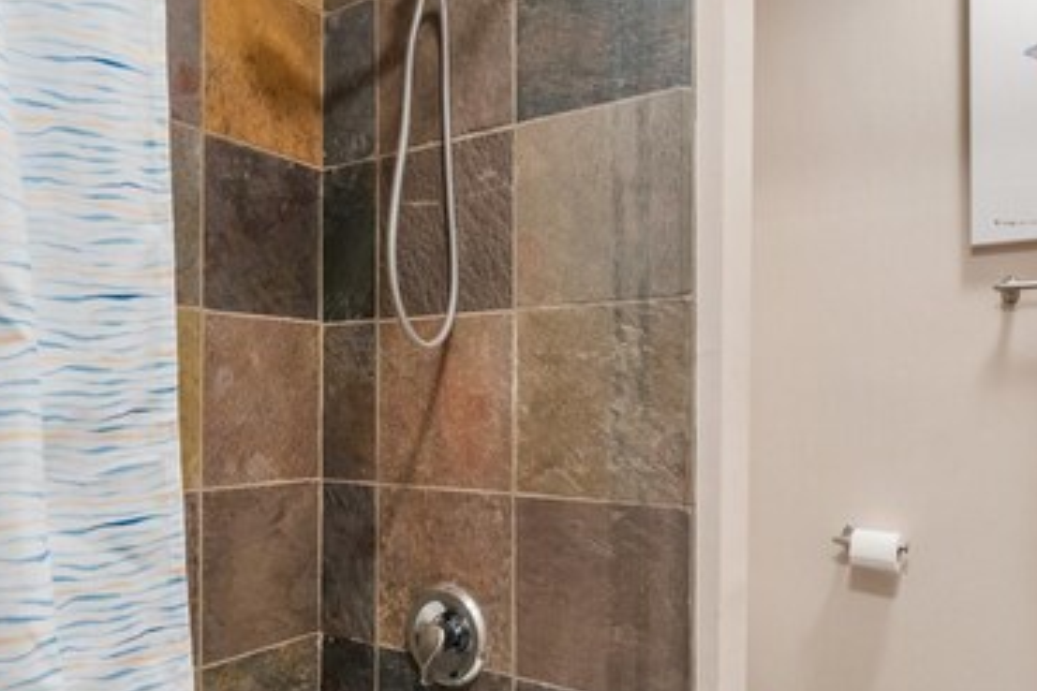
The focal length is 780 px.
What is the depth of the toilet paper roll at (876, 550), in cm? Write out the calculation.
Edges: (845, 551), (908, 551)
Physical size: about 16.3 cm
Size in the image = 908 - 845 = 63 px
Distance = focal length * physical size / size in the image = 780 * 16.3 / 63 = 201.8 cm
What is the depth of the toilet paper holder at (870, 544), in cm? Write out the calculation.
Edges: (832, 540), (908, 551)
Physical size: about 20.7 cm
Size in the image = sqrt((908 - 832)^2 + (551 - 540)^2) = 77 px
Distance = focal length * physical size / size in the image = 780 * 20.7 / 77 = 209.7 cm
